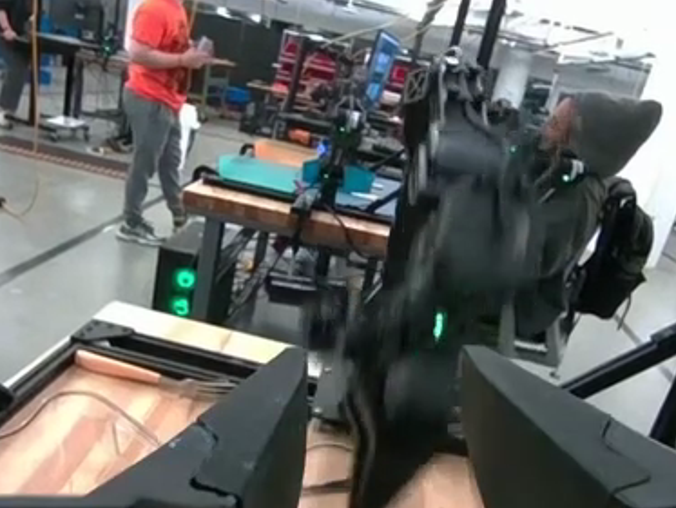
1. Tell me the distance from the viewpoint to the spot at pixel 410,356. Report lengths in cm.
32.1 cm
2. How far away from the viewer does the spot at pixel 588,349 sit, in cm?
345.1 cm
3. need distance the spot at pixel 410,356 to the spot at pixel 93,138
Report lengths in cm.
615.8 cm
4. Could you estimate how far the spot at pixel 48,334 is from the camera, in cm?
251.4 cm
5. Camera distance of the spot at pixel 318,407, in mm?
719 mm
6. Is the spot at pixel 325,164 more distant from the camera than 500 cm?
nope
